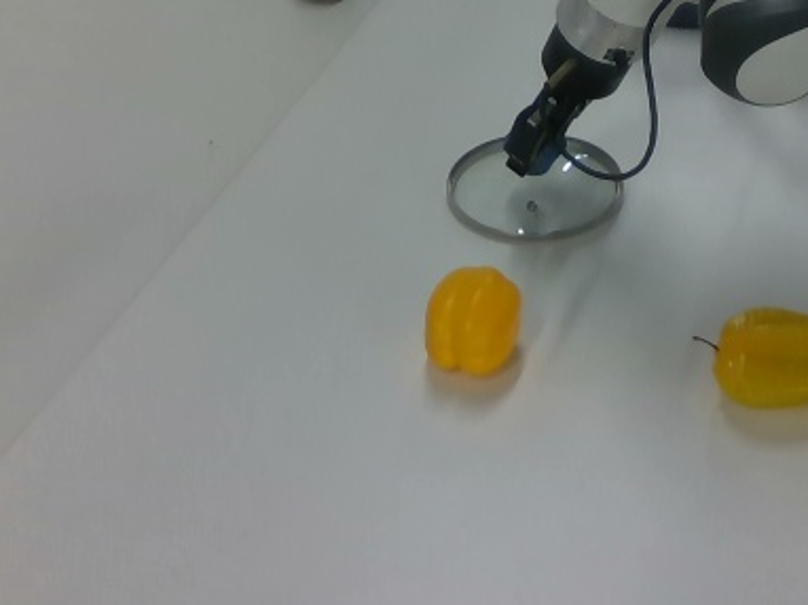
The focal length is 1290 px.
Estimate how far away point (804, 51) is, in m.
0.92
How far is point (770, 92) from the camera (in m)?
0.94
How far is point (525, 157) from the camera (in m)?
1.14
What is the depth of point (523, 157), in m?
1.14
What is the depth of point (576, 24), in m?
1.03
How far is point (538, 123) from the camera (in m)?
1.10
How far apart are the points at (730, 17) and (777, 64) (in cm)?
4.8
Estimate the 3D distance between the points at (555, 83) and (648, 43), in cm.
9.2
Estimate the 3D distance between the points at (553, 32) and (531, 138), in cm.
9.2
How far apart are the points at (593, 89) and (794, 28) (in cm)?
21.1
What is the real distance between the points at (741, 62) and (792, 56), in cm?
3.5
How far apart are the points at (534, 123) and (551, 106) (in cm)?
2.4
